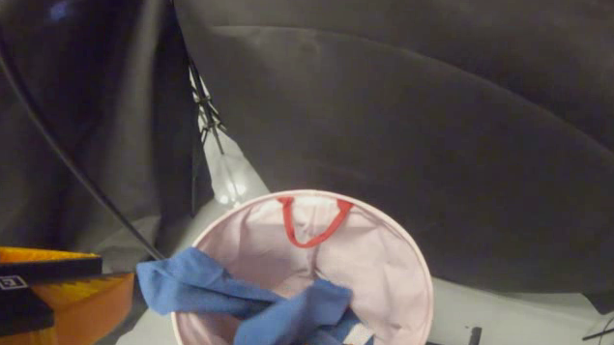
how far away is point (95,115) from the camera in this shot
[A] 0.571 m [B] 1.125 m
A
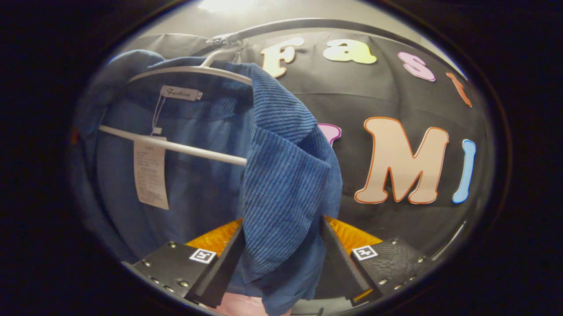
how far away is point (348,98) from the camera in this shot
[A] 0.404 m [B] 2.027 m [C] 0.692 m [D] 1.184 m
A
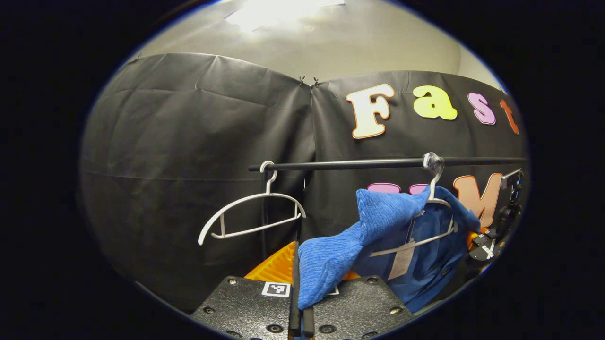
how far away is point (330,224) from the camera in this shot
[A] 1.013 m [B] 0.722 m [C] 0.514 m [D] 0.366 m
B
